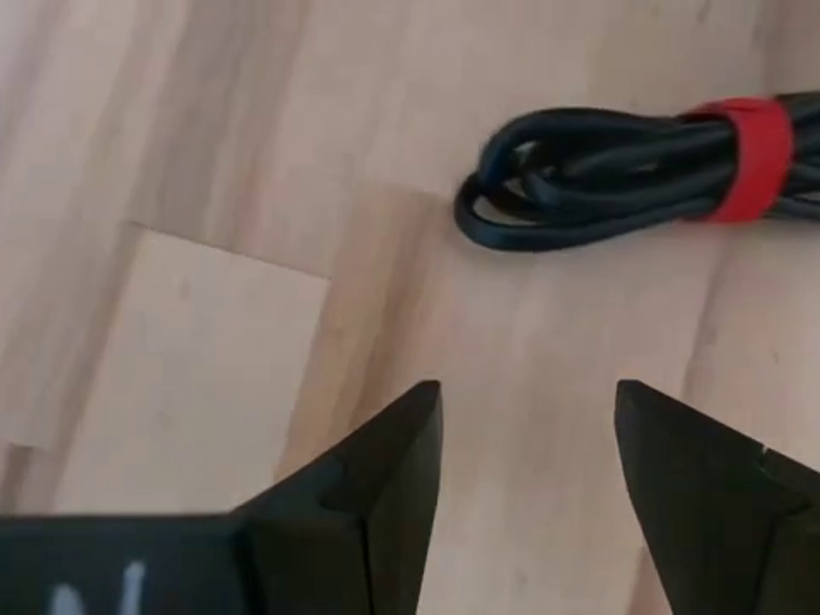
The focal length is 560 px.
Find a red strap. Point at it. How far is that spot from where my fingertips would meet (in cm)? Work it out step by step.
Where the fingertips would meet: at (534, 409), depth ≈ 11.0 cm
Red strap: at (757, 117), depth ≈ 11.6 cm
Forward = object depth - fingertip depth = 11.6 - 11.0 = 0.6 cm
Right of the fingertips ≈ 4.8 cm
Down from the fingertips ≈ -6.0 cm
Distance = √(forward² + right² + down²) = √(0.6² + 4.8² + (-6.0)²) = 7.7 cm
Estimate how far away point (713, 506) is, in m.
0.071
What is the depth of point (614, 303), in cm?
13.7
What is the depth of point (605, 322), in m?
0.137
